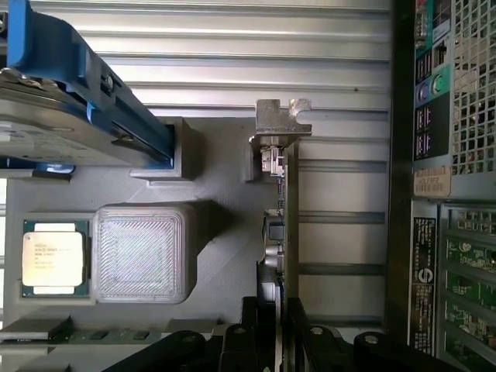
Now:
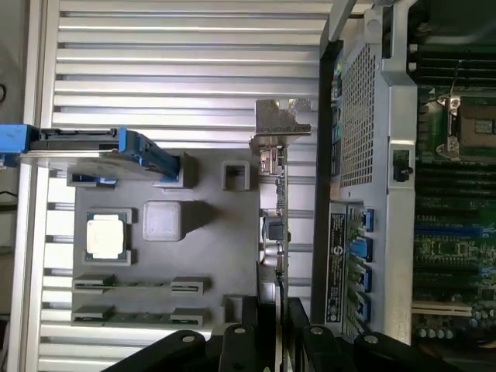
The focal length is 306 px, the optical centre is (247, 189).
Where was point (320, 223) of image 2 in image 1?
[394, 232]
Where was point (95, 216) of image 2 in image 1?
[37, 226]
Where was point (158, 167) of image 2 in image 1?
[137, 139]
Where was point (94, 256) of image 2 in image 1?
[36, 291]
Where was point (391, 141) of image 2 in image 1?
out of view
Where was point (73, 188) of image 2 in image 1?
[5, 181]
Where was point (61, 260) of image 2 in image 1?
out of view
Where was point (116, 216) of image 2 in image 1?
[72, 225]
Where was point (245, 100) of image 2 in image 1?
[274, 44]
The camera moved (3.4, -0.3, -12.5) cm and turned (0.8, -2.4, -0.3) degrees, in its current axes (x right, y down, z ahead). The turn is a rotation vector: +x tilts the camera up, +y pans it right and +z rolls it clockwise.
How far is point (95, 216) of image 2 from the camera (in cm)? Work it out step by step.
Same point in image 1: (37, 226)
Lens distortion: small
Corrected for the turn = (37, 226) rotated by (-0.8, 2.4, 0.3) degrees = (55, 228)
Shift in x = 55 − 95 = -40 px
Pixels from centre = 55 − 247 = -192 px
Depth = (focal length × move right − pixels from centre × move ahead) ÷ shift = (306 × 3.4 − (-192) × (-12.5)) ÷ (-40) = (1040.4 − 2400) ÷ (-40) = -1359.6 ÷ (-40) = 34.0 cm
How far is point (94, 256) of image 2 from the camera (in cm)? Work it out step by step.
Same point in image 1: (36, 291)
Lens distortion: small
Corrected for the turn = (36, 291) rotated by (-0.8, 2.4, 0.3) degrees = (53, 292)
Shift in x = 53 − 94 = -41 px
Pixels from centre = 53 − 247 = -194 px
Depth = (focal length × move right − pixels from centre × move ahead) ÷ shift = (306 × 3.4 − (-194) × (-12.5)) ÷ (-41) = (1040.4 − 2425) ÷ (-41) = -1384.6 ÷ (-41) = 33.8 cm
